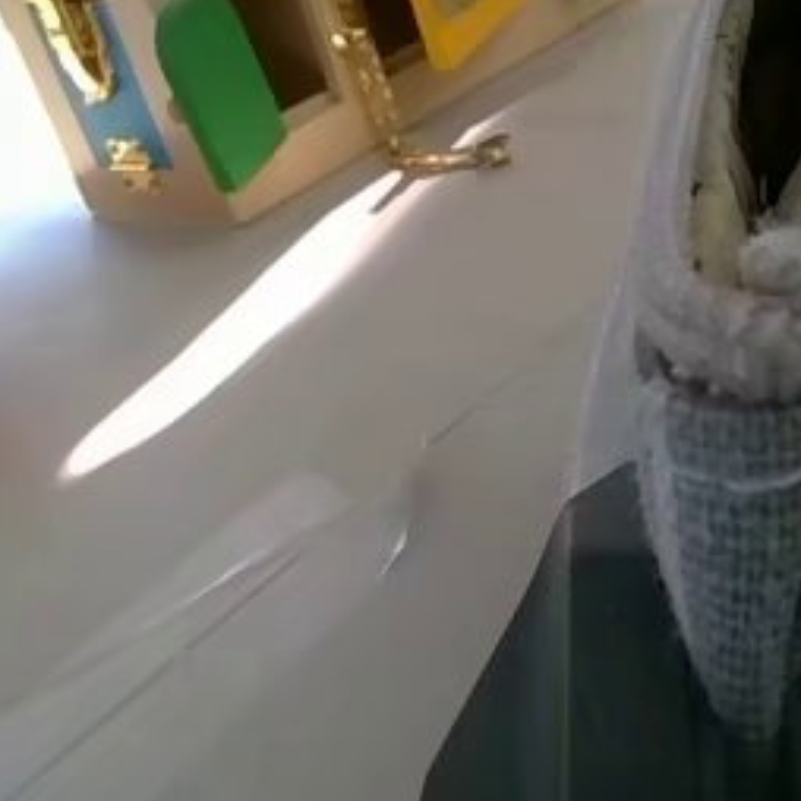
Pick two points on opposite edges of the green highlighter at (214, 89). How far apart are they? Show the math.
Real size ~ 3.6 cm
Opposite edges: (178, 106), (259, 70)
Size in the image = sqrt((259 - 178)**2 + (106 - 70)**2) = 89 px
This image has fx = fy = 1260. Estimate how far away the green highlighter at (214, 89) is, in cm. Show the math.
Depth = focal length * real size / size in the image = 1260 * 3.6 / 89 = 51.0 cm
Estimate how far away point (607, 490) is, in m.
0.081
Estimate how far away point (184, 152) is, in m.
0.494
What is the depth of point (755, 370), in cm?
6.1
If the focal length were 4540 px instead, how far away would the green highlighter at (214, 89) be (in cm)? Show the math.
Depth = focal length * real size / size in the image = 4540 * 3.6 / 89 = 183.6 cm
